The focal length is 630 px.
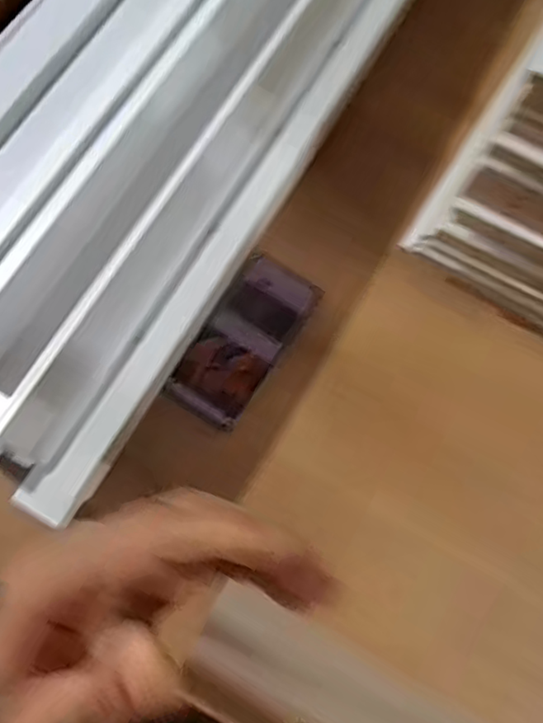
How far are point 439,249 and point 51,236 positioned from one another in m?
0.34

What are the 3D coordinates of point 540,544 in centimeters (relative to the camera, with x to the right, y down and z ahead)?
(20.8, 14.2, 50.7)

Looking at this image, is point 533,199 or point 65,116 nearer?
point 533,199

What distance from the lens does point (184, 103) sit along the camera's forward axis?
1.970 ft

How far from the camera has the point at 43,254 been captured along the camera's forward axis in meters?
0.54

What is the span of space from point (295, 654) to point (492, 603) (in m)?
0.16

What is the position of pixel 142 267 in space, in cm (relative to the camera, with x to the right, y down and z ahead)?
(-11.3, -8.3, 54.9)

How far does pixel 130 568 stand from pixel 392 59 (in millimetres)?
690

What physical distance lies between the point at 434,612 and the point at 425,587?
0.75 inches

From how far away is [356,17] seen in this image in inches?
24.94

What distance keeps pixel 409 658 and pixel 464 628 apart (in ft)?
0.16

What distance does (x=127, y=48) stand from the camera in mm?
591

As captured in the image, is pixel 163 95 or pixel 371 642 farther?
pixel 163 95

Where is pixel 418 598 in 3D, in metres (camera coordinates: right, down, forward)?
(0.117, 0.189, 0.520)

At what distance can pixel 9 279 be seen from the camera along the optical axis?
0.53 meters

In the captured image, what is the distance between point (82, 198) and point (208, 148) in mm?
123

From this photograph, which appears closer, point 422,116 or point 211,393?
point 211,393

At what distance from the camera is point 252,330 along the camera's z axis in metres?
0.60

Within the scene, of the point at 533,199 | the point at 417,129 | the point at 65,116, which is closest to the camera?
the point at 533,199

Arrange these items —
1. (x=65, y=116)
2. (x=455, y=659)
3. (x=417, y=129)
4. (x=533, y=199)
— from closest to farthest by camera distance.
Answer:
1. (x=533, y=199)
2. (x=455, y=659)
3. (x=65, y=116)
4. (x=417, y=129)

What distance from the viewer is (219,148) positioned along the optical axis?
0.58 metres

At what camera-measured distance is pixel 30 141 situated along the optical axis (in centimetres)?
57.0

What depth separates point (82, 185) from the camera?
0.55 meters
